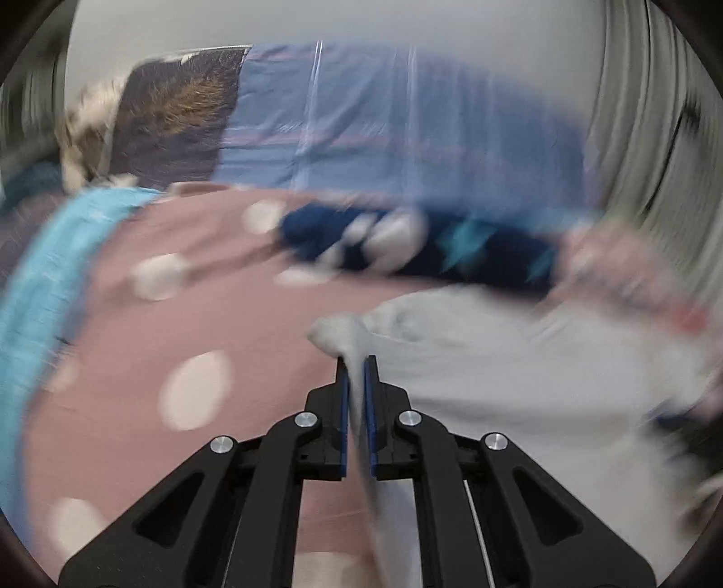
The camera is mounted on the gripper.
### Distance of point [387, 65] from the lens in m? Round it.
0.65

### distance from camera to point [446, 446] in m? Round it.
0.07

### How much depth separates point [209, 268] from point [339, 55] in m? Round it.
0.32

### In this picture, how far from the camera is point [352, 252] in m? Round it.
0.31

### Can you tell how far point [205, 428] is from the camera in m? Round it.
0.16

